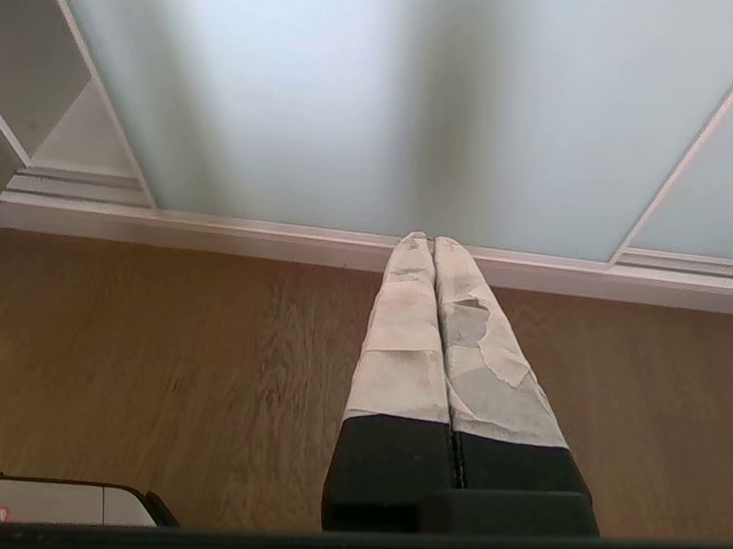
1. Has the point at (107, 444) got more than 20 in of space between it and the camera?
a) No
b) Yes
b) Yes
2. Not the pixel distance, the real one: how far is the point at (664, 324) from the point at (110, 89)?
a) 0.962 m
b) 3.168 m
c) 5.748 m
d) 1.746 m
a) 0.962 m
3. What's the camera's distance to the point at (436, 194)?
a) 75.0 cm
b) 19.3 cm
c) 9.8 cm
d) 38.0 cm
a) 75.0 cm
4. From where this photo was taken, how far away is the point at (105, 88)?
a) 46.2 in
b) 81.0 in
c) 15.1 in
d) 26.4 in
d) 26.4 in
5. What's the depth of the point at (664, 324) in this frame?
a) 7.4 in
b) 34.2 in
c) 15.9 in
b) 34.2 in
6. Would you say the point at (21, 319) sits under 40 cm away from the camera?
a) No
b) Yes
a) No
